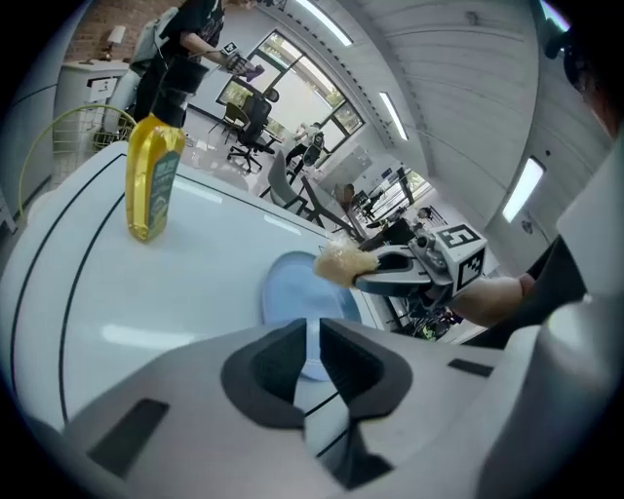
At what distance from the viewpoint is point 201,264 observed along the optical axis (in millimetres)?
183

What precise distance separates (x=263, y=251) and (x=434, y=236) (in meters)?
0.303

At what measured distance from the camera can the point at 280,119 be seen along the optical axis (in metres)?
3.013

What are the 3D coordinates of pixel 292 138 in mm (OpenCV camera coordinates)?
(-475, -2666, 3067)

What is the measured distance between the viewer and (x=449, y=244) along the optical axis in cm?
16.7

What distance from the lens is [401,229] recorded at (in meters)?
2.242

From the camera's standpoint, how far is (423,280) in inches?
6.48

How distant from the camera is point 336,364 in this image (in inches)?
3.10

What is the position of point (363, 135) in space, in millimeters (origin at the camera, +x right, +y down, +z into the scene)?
(1514, -3390, 3655)

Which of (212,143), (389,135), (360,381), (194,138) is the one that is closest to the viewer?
(360,381)

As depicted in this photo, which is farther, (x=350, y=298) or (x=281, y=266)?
(x=350, y=298)

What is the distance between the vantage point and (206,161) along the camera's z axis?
1.474 metres

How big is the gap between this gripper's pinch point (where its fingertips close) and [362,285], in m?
0.102

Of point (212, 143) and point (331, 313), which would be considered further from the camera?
point (212, 143)

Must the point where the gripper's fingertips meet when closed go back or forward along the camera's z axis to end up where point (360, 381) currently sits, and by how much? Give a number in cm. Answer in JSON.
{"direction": "back", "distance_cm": 4.6}

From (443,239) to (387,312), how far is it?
10.466 ft

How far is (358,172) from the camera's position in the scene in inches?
167.02

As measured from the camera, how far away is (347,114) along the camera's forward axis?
325.7cm

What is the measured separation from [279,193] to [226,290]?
104.1 cm

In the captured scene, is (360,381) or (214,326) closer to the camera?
(360,381)

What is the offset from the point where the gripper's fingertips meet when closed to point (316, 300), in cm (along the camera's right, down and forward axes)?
(0.0, 6.1, 20.3)

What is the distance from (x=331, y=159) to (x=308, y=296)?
15.765 ft

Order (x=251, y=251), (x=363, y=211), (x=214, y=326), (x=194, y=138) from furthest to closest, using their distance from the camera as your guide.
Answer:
(x=363, y=211) → (x=194, y=138) → (x=251, y=251) → (x=214, y=326)

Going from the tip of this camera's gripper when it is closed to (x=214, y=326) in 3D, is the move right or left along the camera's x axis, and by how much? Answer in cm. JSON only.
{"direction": "left", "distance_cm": 13.0}

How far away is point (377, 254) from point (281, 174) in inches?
40.07

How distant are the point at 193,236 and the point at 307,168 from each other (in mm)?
4378

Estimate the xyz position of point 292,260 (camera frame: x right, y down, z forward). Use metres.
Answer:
(-0.042, 0.026, 0.311)
